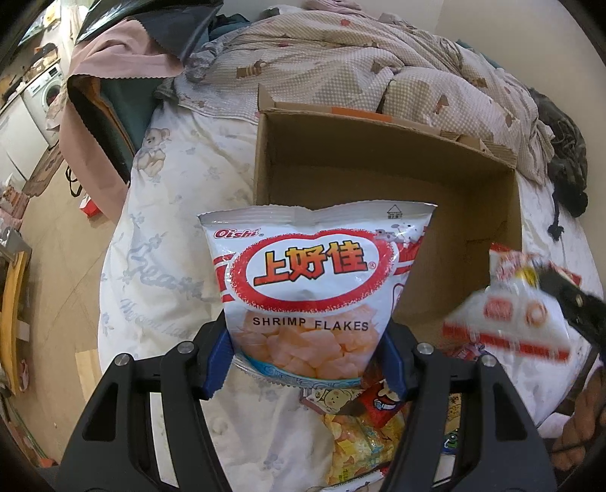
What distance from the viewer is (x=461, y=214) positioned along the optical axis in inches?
10.84

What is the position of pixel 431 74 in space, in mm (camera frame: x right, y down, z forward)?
(252, -335, 323)

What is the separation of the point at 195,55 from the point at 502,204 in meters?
0.79

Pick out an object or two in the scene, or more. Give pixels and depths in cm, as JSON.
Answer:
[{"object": "rumpled checked duvet", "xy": [360, 64], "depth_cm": 36.1}]

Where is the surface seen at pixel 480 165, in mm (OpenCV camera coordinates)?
(196, -86, 194)

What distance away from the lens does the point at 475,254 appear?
0.839 ft

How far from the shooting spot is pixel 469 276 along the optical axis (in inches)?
10.32

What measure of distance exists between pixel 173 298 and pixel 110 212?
0.51 m

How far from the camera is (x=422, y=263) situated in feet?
0.86

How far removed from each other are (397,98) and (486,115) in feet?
0.62

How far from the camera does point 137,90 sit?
0.30m

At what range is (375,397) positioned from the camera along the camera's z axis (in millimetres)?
166

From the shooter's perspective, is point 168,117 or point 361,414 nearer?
point 361,414

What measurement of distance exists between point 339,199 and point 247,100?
1.132 ft

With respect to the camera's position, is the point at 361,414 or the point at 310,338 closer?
the point at 310,338

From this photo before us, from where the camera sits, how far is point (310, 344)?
0.272ft

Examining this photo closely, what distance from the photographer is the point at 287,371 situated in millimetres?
85

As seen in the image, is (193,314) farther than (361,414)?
Yes
